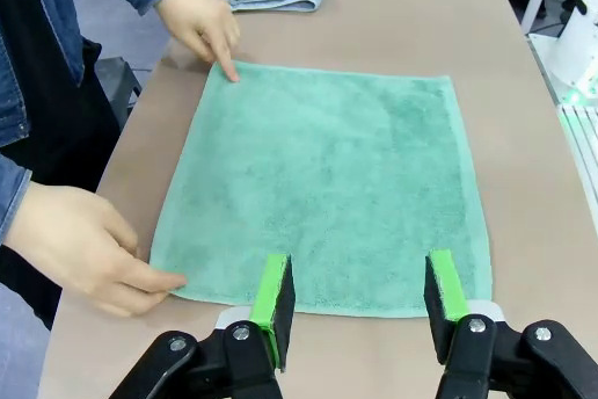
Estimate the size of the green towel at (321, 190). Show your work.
Physical size ≈ 35.0 cm
Edge pixels: (172, 181), (478, 201)
Size in the image = √((478 - 172)² + (201 - 181)²) = 307 px
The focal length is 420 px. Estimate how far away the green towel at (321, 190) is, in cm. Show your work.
Distance = focal length × physical size / size in the image = 420 × 35.0 / 307 = 47.9 cm
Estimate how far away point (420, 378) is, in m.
0.34
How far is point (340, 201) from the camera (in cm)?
45.2
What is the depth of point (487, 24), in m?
0.70
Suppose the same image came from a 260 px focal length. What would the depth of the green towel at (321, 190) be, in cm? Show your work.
Distance = focal length × physical size / size in the image = 260 × 35.0 / 307 = 29.6 cm
